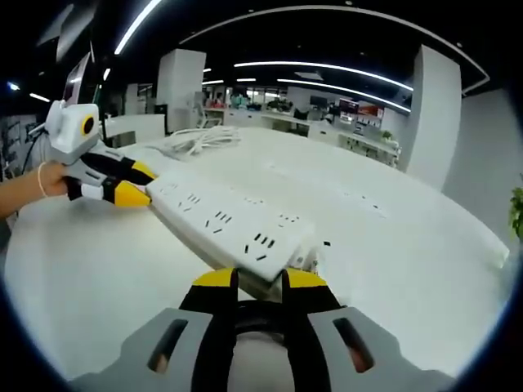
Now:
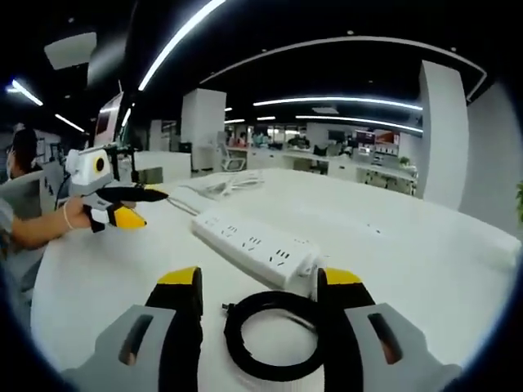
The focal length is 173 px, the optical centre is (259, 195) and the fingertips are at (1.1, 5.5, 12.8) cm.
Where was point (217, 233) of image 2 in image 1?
[173, 205]
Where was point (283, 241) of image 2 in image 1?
[264, 219]
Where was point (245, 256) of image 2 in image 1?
[210, 243]
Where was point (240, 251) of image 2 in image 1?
[202, 234]
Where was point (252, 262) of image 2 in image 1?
[220, 254]
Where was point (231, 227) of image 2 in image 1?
[192, 196]
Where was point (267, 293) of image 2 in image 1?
[244, 302]
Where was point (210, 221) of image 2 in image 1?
[166, 189]
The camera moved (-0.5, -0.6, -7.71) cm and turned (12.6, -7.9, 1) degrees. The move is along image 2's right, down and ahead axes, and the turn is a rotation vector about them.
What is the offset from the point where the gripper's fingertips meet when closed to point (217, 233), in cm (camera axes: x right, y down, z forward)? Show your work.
Same point in image 1: (173, 205)
Lens distortion: too large to triangulate
Depth ≈ 25.4 cm
Right of the camera ≈ -6.4 cm
Down from the camera ≈ 5.8 cm
From the fingertips = (right, down, depth) - fingertips = (-6.4, 5.8, 25.4) - (1.1, 5.5, 12.8) = (-7.5, 0.3, 12.6) cm
If I closed now, would that point be between the fingertips? no
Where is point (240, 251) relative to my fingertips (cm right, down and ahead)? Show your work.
Same point in image 1: (202, 234)
Lens distortion: small
Corrected for the turn = (202, 234) rotated by (-12.6, 7.9, -1) degrees = (225, 275)
Parallax in y = 275 - 251 = 24 px
Pixels from centre = 275 - 195 = 80 px
Depth = (focal length * move down - pixels from centre * move ahead) / parallax = (173 * (-0.6) - 80 * (-7.71)) / 24 = (-103.8 - (-616.8)) / 24 = 513 / 24 = 21.4 cm
Right of the camera ≈ -2.5 cm
Down from the camera ≈ 7.2 cm
From the fingertips = (right, down, depth) - fingertips = (-2.5, 7.2, 21.4) - (1.1, 5.5, 12.8) = (-3.6, 1.7, 8.6) cm
If I closed now, would that point be between the fingertips? no
